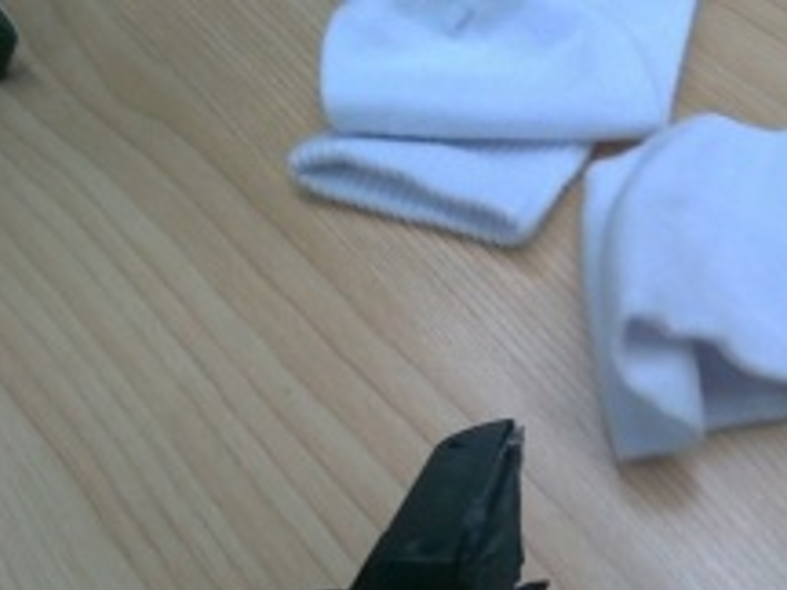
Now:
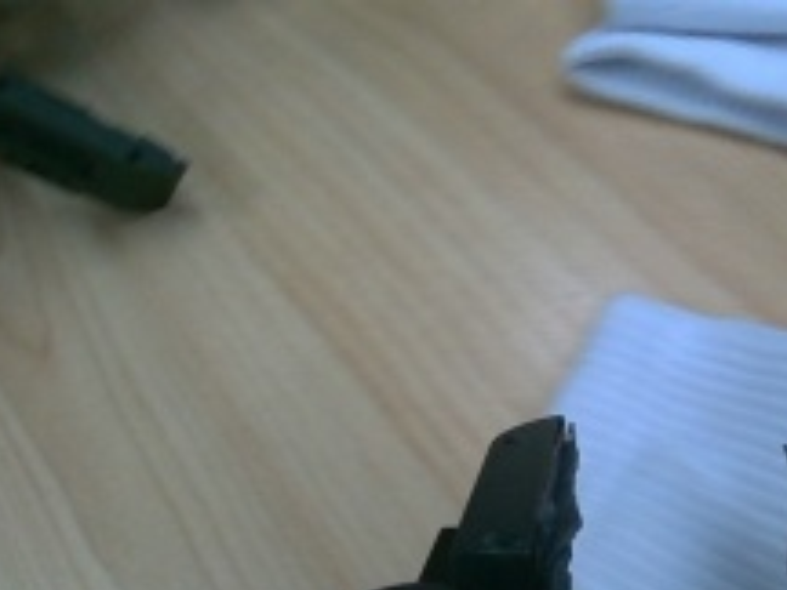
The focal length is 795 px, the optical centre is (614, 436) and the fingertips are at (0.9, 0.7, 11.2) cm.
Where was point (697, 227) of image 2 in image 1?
[408, 323]
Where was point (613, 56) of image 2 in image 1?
[334, 161]
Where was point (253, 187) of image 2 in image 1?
out of view
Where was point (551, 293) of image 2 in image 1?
[266, 388]
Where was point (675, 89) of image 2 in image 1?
[391, 191]
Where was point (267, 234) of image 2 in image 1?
out of view
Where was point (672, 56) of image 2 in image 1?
[384, 162]
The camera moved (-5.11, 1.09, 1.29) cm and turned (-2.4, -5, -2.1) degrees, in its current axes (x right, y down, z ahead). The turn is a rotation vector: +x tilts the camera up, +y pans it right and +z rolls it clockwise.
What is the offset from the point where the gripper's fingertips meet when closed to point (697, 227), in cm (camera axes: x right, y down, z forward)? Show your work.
Same point in image 1: (408, 323)
Lens distortion: small
Corrected for the turn = (408, 323) rotated by (2.4, 5, 2.1) degrees = (484, 285)
Parallax in x = 484 - 697 = -213 px
Pixels from centre = 484 - 614 = -130 px
Depth = (focal length * move right - pixels from centre * move ahead) / parallax = (795 * (-5.11) - (-130) * 1.29) / (-213) = (-4062.45 - (-167.7)) / (-213) = -3894.75 / (-213) = 18.3 cm
Right of the camera = (x - centre x) * depth / focal length = (697 - 614) * 18.3 / 795 = 1.9 cm
Down from the camera = (y - centre y) * depth / focal length = (227 - 436) * 18.3 / 795 = -4.8 cm
From the fingertips = (right, down, depth) - fingertips = (1.9, -4.8, 18.3) - (0.9, 0.7, 11.2) = (1.0, -5.5, 7.1) cm
Would closing now pinch that exact spot? no
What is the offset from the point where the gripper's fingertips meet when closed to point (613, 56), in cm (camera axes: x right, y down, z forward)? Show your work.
Same point in image 1: (334, 161)
Lens distortion: small
Corrected for the turn = (334, 161) rotated by (2.4, 5, 2.1) degrees = (417, 122)
Parallax in x = 417 - 613 = -196 px
Pixels from centre = 417 - 614 = -197 px
Depth = (focal length * move right - pixels from centre * move ahead) / parallax = (795 * (-5.11) - (-197) * 1.29) / (-196) = (-4062.45 - (-254.13)) / (-196) = -3808.32 / (-196) = 19.4 cm
Right of the camera = (x - centre x) * depth / focal length = (613 - 614) * 19.4 / 795 = 0.0 cm
Down from the camera = (y - centre y) * depth / focal length = (56 - 436) * 19.4 / 795 = -9.3 cm
From the fingertips = (right, down, depth) - fingertips = (0.0, -9.3, 19.4) - (0.9, 0.7, 11.2) = (-0.9, -10.0, 8.2) cm
Would closing now pinch that exact spot? no
